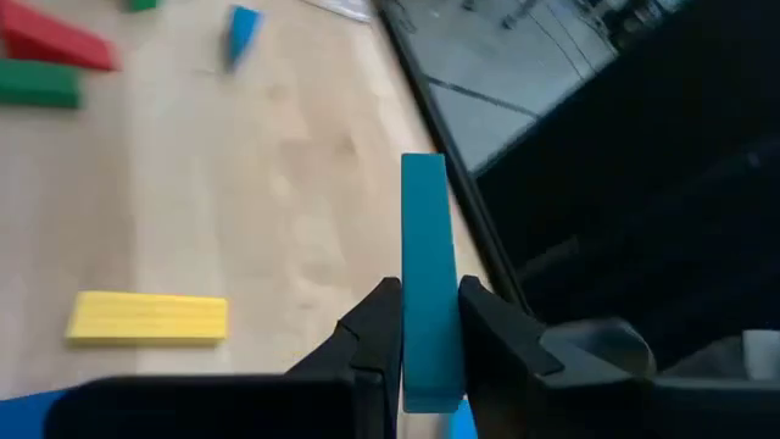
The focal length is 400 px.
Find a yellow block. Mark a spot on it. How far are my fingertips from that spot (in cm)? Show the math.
Where the fingertips would meet: pixel (431, 288), depth ≈ 10.9 cm
Yellow block: pixel (117, 317), depth ≈ 20.0 cm
Forward = object depth − fingertip depth = 20.0 − 10.9 = 9.1 cm
Right of the fingertips ≈ -15.1 cm
Down from the fingertips ≈ 3.1 cm
Straight-line distance = √(forward² + right² + down²) = √(9.1² + (-15.1)² + 3.1²) = 17.9 cm
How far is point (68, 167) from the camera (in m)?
0.235
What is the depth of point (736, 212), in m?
1.003
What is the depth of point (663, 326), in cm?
117.7
